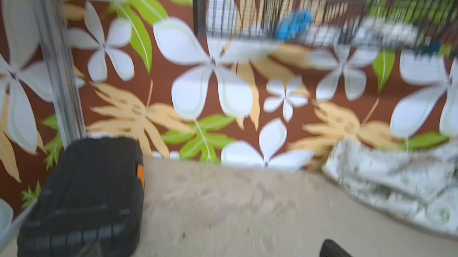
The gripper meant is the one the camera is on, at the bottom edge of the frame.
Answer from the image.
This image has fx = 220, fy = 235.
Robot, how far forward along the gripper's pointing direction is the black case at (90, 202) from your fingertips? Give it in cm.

16.5cm or so.

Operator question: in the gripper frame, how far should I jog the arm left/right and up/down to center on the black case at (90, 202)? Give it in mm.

Go 164mm to the left and 133mm down.

